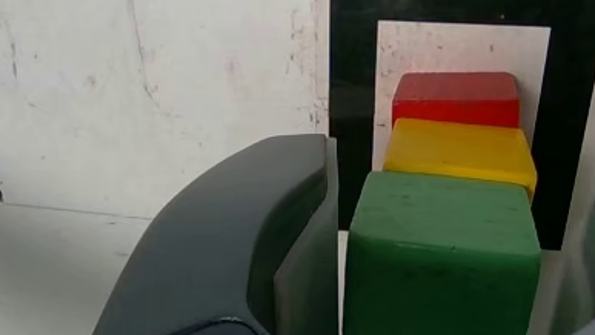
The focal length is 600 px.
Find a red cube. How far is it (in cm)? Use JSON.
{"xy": [440, 97], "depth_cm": 19.8}
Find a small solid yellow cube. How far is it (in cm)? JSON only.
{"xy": [437, 148], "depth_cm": 16.9}
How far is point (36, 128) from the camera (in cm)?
27.0
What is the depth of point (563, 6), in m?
0.21
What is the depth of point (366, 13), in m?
0.22
